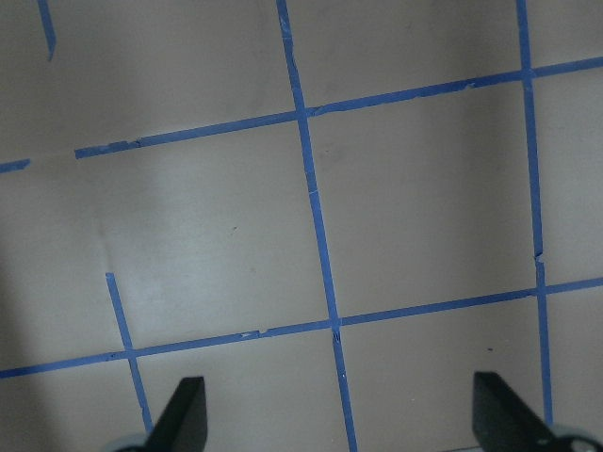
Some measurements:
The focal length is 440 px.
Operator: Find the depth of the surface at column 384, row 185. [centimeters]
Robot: 48.0 centimeters from the camera.
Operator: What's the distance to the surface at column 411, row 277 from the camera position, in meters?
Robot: About 0.500 meters.
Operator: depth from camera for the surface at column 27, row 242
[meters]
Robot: Close to 0.500 meters.
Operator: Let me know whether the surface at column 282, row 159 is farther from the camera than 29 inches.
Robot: no
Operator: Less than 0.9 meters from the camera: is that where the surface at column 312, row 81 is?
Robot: yes
